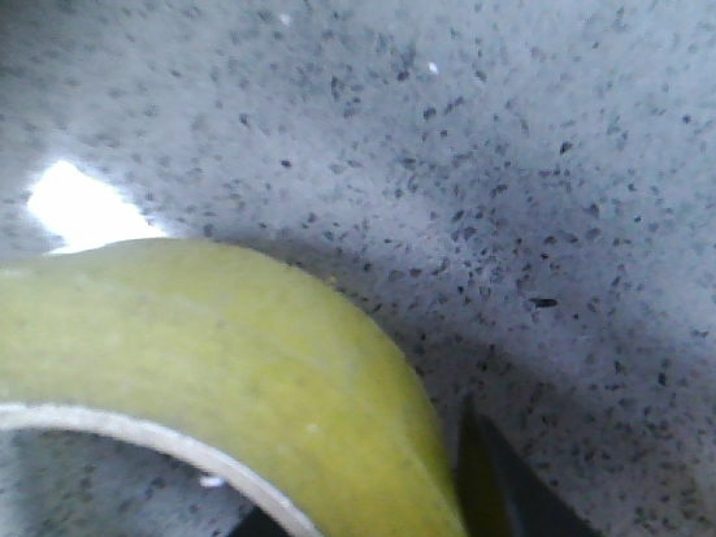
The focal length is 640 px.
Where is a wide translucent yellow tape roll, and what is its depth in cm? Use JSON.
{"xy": [208, 341], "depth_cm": 7.6}
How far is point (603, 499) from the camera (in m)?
0.160
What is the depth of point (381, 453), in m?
0.078
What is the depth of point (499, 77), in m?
0.152
